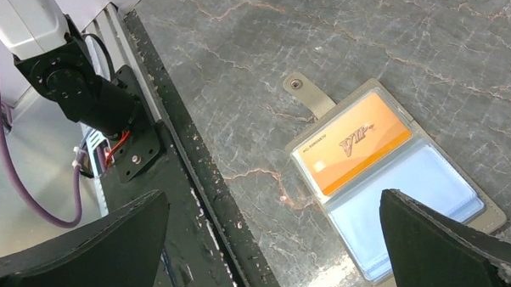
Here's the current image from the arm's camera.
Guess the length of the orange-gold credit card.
About 87 mm.

